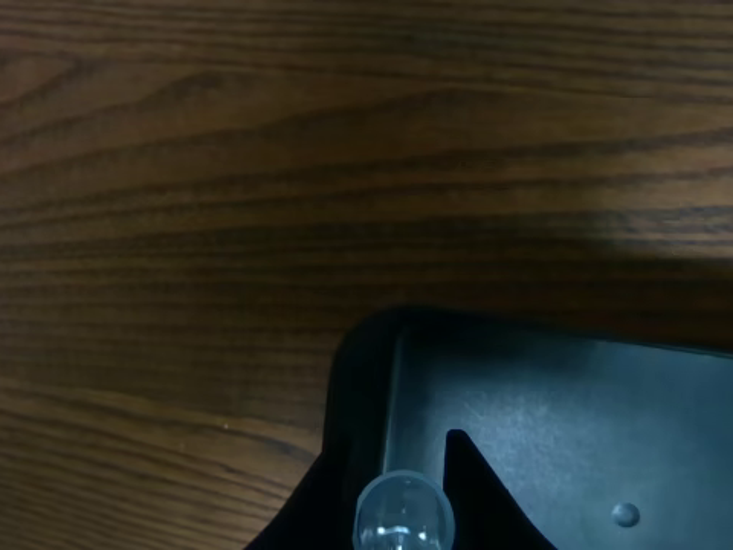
Would you say point (599, 147) sits under 9 cm away from the camera? Answer yes or no.
=> no
How far are point (406, 410) and point (5, 104) from each other, in cm?
=> approx. 19.1 cm
Give me the range from the camera to point (669, 71). Report lengths in cm.
=> approx. 14.6 cm
Is the camera more than 30 cm away from point (307, 410)? Answer yes or no.
=> no
Compute the norm of the vector from point (185, 213) to point (599, 147). Report lengths in cm.
=> approx. 14.5 cm
